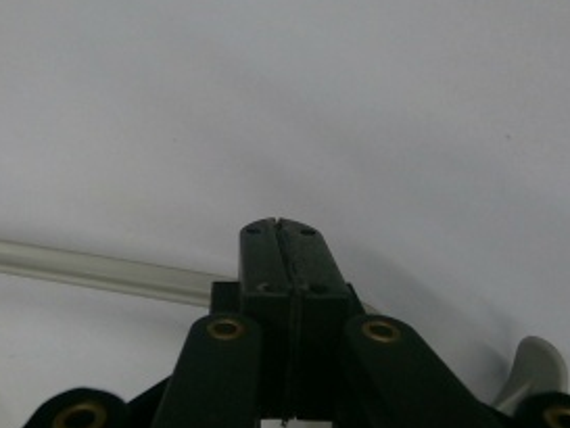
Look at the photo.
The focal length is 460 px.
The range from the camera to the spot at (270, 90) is 19.1 centimetres.
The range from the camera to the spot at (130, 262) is 15.9 centimetres.
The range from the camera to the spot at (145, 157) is 17.6 centimetres.
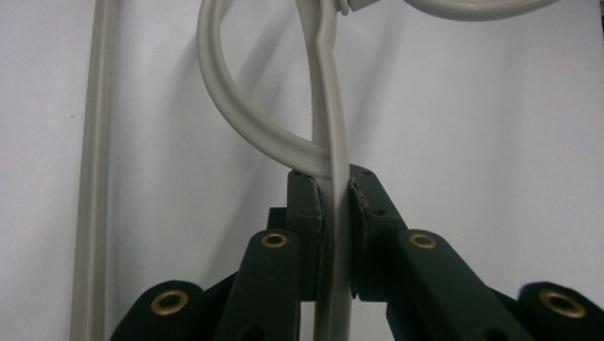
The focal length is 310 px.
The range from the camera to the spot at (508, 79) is 17.8 centimetres.
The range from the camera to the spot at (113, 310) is 9.5 centimetres.
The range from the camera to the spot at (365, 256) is 7.6 centimetres.
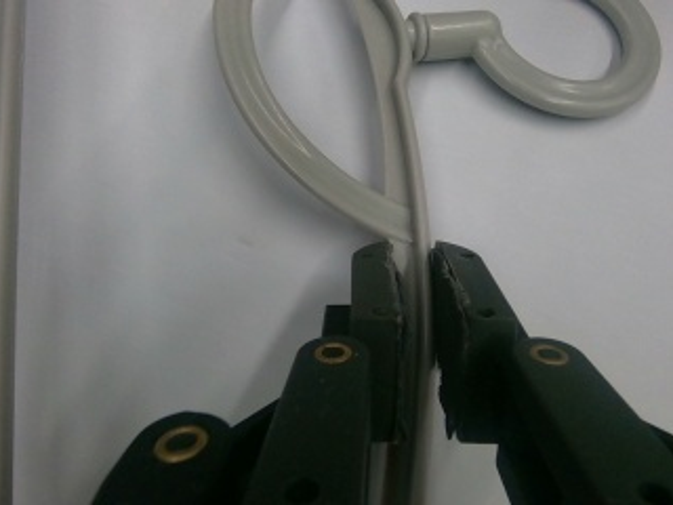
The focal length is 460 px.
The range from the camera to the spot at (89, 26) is 15.0 centimetres.
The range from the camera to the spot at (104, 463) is 10.6 centimetres.
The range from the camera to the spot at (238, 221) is 12.6 centimetres.
